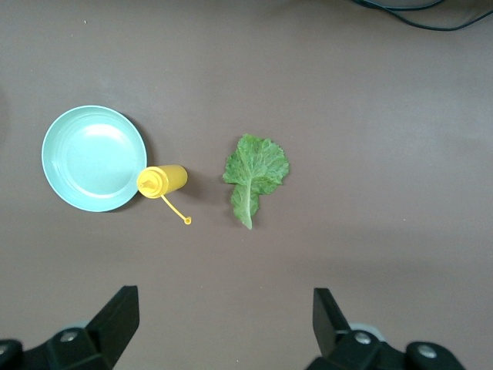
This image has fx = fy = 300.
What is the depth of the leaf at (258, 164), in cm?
56.3
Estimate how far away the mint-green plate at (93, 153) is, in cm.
57.7
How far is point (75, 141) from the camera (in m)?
0.567
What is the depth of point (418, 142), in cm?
56.4
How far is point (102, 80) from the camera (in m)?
0.562
